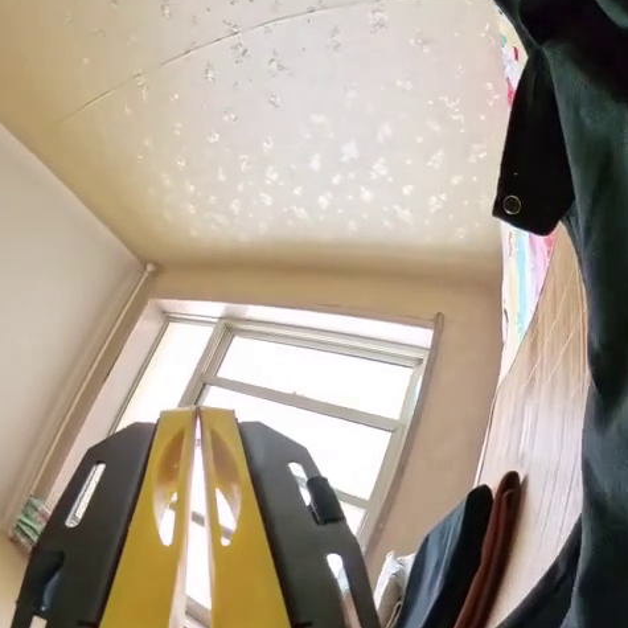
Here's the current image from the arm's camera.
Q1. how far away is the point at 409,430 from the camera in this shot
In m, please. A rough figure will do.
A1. 1.70 m

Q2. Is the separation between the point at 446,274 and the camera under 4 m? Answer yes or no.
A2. yes

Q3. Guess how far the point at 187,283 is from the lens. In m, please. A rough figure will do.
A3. 2.77 m

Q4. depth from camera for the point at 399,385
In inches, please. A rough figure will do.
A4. 84 in

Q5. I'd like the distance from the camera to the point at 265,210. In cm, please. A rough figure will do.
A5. 213 cm

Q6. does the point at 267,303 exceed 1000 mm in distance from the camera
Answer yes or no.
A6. yes

